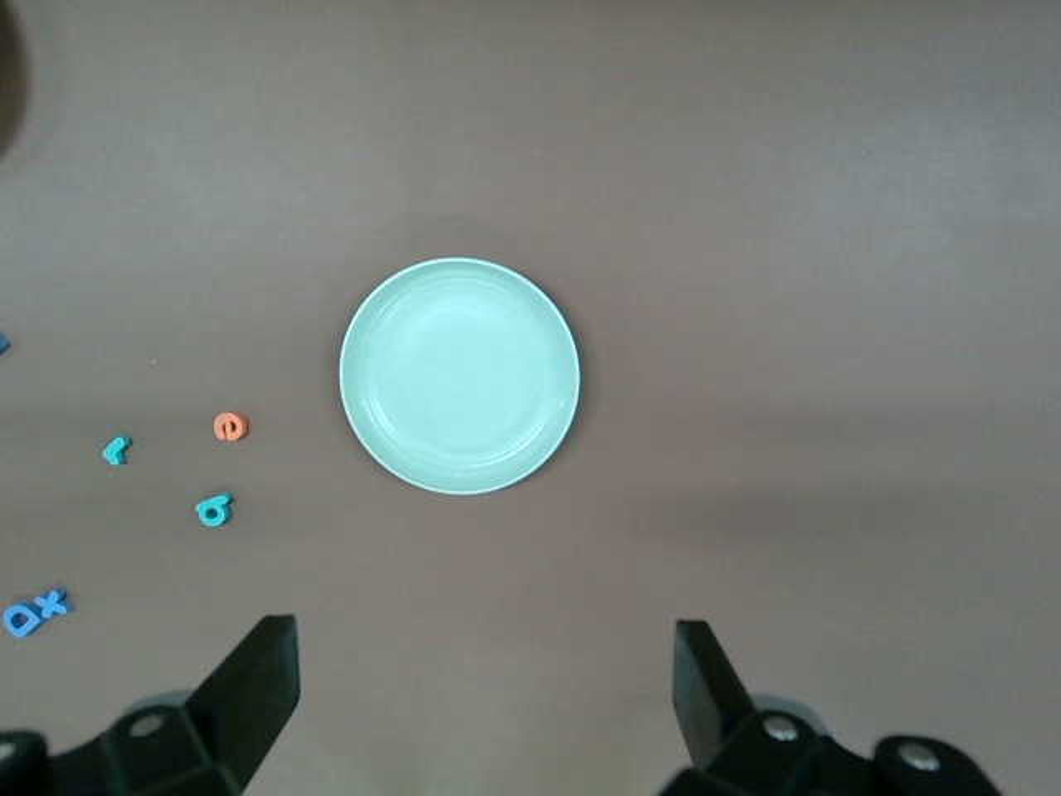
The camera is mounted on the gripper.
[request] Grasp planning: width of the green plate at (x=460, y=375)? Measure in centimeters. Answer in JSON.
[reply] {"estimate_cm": 20.0}
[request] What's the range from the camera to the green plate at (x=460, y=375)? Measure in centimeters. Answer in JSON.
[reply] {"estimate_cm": 55.0}
